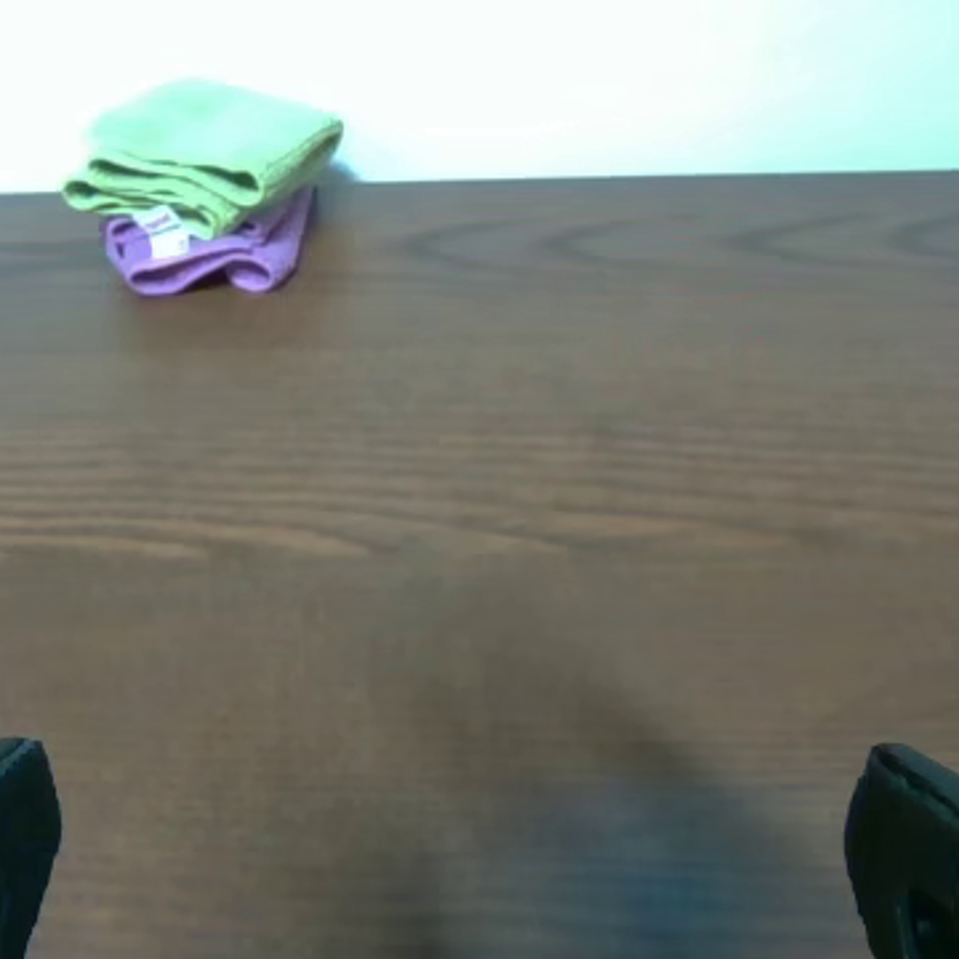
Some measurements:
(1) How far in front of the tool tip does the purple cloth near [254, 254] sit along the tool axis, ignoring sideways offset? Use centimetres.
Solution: About 40.1 cm along the axis.
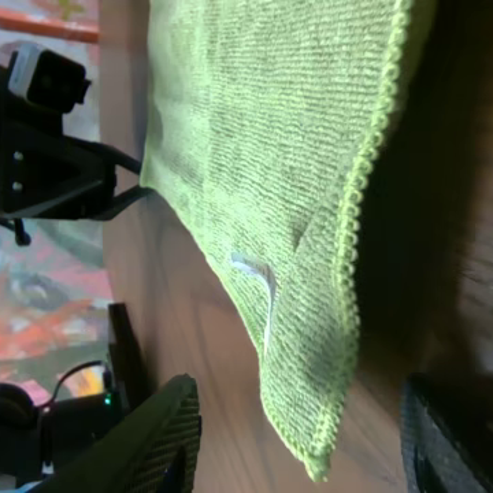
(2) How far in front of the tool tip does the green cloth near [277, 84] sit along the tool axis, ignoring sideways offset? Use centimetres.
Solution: About 7.9 cm along the axis.
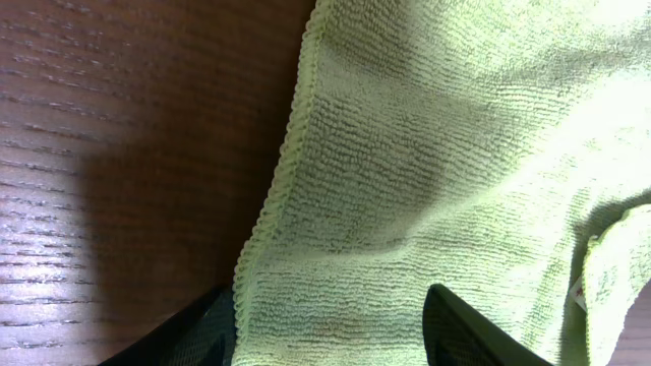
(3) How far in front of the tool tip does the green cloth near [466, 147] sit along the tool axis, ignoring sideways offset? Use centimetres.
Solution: About 4.8 cm along the axis.
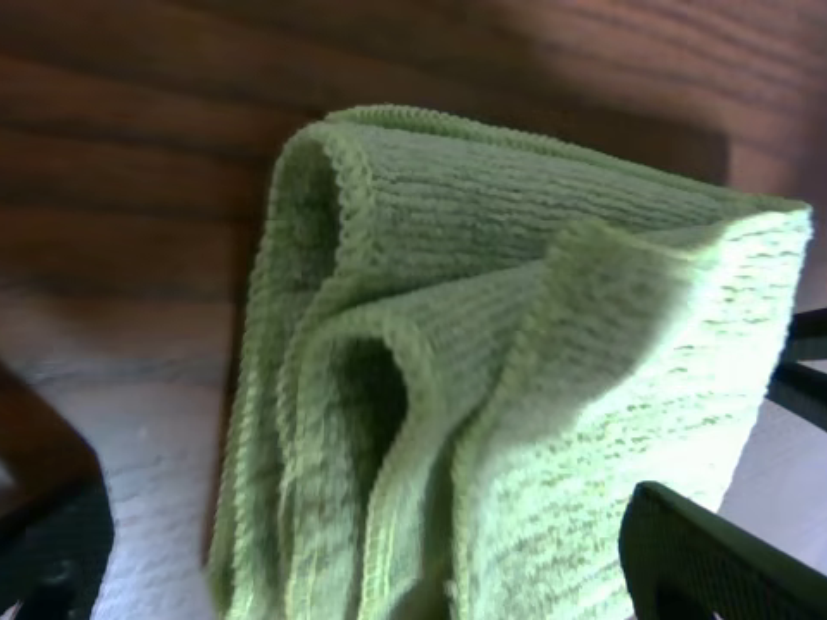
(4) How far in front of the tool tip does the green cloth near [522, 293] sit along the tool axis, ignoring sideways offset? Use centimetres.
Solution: About 0.6 cm along the axis.
